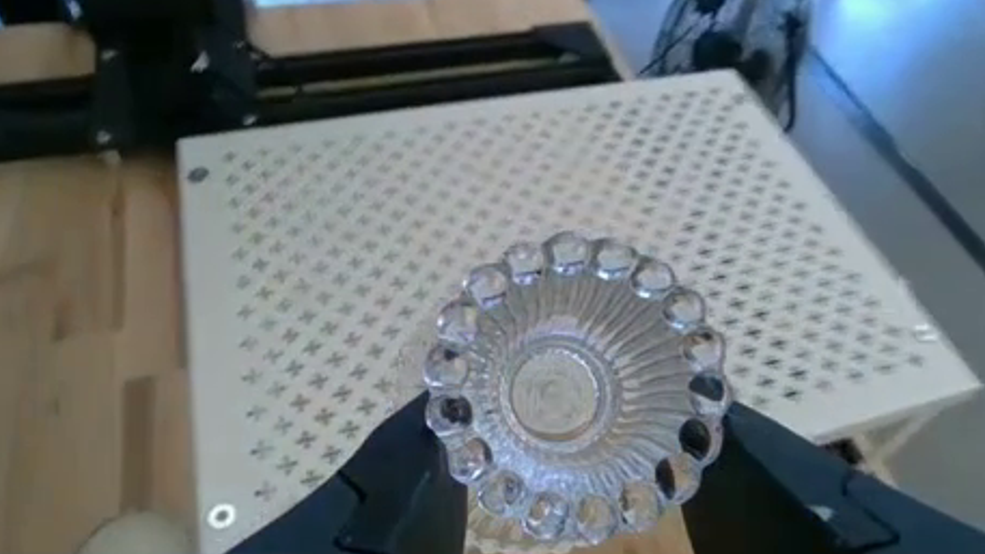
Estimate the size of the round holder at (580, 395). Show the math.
Actual size ≈ 3.8 cm
Opposite edges: (430, 425), (723, 352)
Apparent size = √((723 − 430)² + (425 − 352)²) = 302 px
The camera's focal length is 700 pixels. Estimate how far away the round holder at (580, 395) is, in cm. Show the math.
Depth = focal length × actual size ÷ apparent size = 700 × 3.8 ÷ 302 = 8.8 cm
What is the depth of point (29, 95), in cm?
55.5
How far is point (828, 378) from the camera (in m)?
0.29
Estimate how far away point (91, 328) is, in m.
0.45
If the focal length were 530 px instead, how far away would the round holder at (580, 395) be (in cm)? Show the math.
Depth = focal length × actual size ÷ apparent size = 530 × 3.8 ÷ 302 = 6.7 cm
